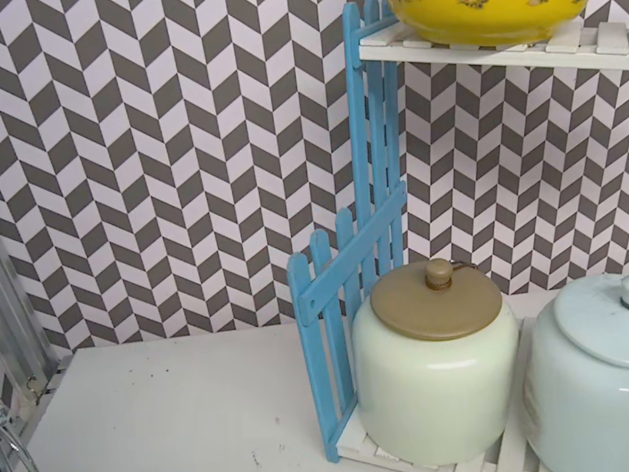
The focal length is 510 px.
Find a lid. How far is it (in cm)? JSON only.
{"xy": [435, 299], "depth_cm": 38.8}
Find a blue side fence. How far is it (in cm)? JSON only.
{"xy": [333, 280], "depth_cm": 37.6}
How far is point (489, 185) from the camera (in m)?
0.57
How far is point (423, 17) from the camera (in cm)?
29.6
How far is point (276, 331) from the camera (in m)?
0.58
